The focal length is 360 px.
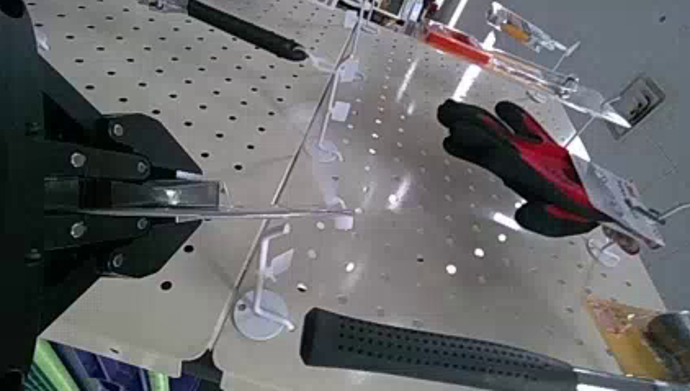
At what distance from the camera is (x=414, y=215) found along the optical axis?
12.81 inches

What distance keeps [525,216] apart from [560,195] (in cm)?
3.1

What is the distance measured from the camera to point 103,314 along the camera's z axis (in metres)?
0.195

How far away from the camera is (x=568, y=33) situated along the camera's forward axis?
1.884 m

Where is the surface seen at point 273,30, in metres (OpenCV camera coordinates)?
(-0.097, -0.226, 0.482)

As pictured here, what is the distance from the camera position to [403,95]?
1.550ft

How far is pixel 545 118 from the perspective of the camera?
573 mm

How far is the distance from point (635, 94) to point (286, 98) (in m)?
1.957

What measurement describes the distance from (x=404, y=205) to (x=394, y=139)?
9.7 centimetres

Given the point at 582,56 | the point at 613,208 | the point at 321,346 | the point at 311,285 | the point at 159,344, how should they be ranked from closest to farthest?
the point at 321,346 < the point at 159,344 < the point at 311,285 < the point at 613,208 < the point at 582,56

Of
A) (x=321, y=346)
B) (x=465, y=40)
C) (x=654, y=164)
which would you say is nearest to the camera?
(x=321, y=346)

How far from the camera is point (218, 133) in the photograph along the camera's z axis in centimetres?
31.7

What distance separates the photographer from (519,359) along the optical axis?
163 mm

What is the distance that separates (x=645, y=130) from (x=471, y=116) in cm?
182.5

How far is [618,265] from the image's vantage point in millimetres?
374

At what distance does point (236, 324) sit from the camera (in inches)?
8.35

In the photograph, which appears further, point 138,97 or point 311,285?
point 138,97

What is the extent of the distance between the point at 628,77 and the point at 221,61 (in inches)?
79.89

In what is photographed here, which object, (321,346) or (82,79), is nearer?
(321,346)

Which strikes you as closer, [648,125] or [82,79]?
[82,79]

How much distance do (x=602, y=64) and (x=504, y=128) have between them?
1.976 metres

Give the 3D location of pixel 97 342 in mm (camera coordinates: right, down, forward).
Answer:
(-136, 81, 193)

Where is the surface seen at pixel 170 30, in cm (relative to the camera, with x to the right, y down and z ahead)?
(-19.9, -18.9, 40.3)
